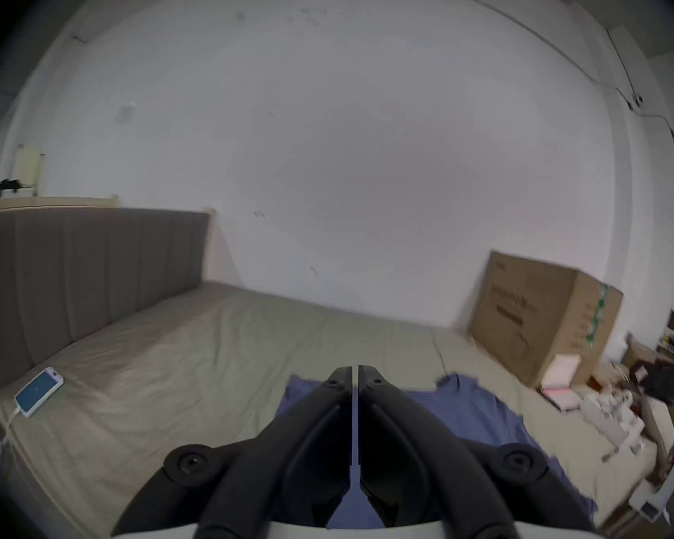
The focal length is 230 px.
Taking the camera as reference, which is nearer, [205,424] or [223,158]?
[205,424]

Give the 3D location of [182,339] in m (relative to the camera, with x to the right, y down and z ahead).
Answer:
(-0.460, 0.202, 0.578)

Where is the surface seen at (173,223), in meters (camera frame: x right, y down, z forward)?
(-0.652, -0.184, 0.780)

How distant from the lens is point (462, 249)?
3.688 ft

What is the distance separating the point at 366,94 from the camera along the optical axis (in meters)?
0.992

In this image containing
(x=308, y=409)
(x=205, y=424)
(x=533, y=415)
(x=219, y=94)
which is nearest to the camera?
(x=308, y=409)

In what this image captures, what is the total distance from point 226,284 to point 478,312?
4.529 ft

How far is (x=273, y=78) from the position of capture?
0.980 m

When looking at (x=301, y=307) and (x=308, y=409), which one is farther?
(x=301, y=307)

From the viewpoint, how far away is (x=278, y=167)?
106.9cm

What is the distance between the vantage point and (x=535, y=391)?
1.921 feet

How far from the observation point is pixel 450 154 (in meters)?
1.035

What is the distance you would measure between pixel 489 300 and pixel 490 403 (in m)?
0.700

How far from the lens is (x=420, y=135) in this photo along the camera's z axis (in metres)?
1.024

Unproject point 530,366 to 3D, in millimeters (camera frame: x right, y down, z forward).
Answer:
(757, 384, 655)

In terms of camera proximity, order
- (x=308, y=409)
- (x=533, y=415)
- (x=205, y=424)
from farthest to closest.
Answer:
(x=533, y=415)
(x=205, y=424)
(x=308, y=409)

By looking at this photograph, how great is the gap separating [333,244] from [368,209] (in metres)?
0.240

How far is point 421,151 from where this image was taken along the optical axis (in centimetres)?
103.9

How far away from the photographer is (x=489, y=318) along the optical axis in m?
1.028

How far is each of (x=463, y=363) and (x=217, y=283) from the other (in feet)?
3.968

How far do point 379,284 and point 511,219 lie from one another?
0.879m

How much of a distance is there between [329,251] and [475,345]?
2.841ft

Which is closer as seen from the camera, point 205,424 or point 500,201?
point 205,424
